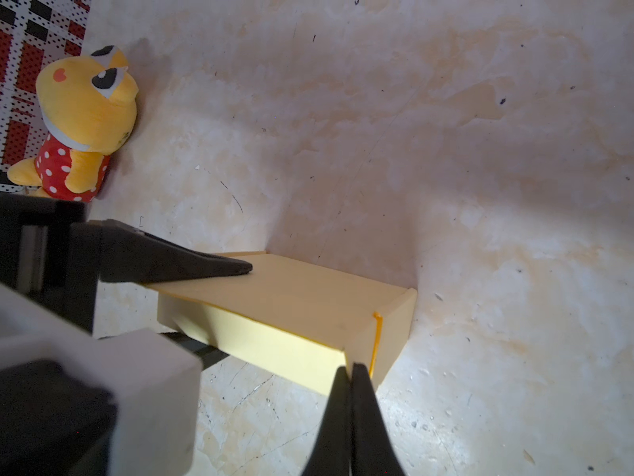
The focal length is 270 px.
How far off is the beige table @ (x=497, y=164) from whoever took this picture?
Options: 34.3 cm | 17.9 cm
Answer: 17.9 cm
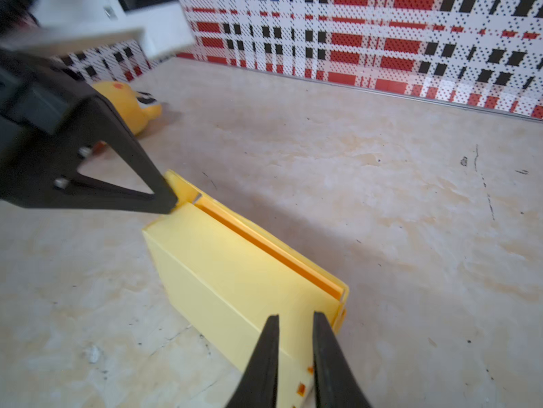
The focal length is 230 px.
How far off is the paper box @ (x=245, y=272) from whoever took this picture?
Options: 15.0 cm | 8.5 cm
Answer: 15.0 cm
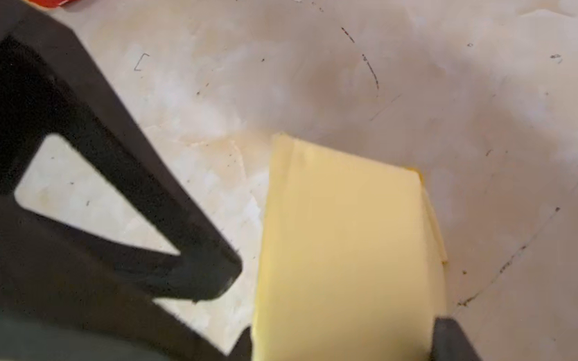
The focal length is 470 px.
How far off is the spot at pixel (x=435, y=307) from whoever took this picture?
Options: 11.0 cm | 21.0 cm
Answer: 11.0 cm
